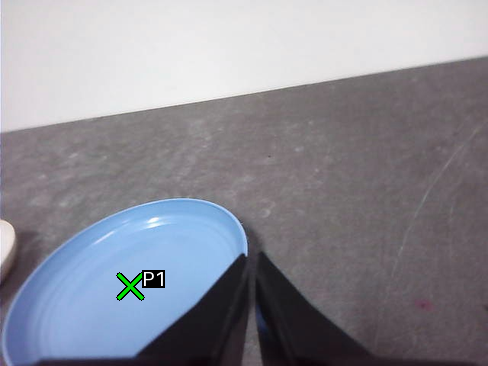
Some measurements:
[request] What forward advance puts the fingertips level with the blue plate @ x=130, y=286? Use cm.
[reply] 14.7 cm
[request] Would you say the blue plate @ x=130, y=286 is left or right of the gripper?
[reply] left
